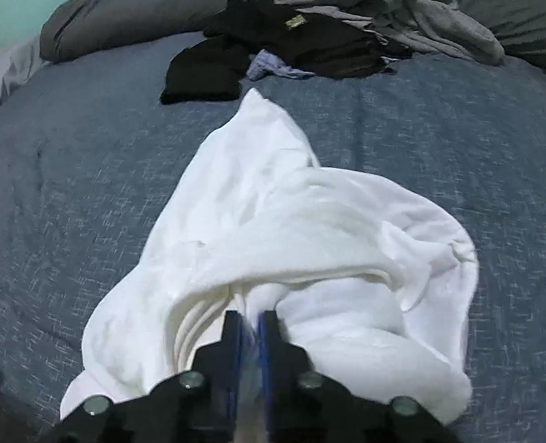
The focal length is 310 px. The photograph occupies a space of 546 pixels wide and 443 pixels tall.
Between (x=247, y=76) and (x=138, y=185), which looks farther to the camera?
(x=247, y=76)

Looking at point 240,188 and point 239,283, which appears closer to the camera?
point 239,283

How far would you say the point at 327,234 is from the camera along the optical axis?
15.9cm

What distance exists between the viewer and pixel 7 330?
0.192m

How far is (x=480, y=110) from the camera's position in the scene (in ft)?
1.119

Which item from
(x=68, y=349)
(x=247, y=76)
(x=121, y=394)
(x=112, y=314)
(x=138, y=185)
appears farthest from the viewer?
(x=247, y=76)

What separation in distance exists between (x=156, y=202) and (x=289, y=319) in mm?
193

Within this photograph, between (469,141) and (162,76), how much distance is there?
0.484 metres

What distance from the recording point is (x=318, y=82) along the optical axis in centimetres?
40.0

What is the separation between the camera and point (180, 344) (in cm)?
13.6

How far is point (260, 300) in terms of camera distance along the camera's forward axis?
0.443 ft

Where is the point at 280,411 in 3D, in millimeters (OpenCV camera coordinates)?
(3, 48, 66)

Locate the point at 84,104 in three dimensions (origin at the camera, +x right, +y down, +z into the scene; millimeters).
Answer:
(-348, -230, 467)

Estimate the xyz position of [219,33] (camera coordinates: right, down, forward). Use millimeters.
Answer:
(-91, -351, 481)

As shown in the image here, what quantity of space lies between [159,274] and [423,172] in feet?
0.801

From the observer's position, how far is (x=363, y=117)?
332mm

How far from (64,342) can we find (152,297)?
107 millimetres

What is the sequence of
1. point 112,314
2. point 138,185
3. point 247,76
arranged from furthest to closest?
point 247,76
point 138,185
point 112,314

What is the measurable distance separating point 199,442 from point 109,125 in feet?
1.441

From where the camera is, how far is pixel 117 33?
2.121 feet

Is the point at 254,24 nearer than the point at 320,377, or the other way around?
the point at 320,377

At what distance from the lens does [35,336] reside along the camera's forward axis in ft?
0.623

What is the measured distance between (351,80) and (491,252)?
1.009 ft
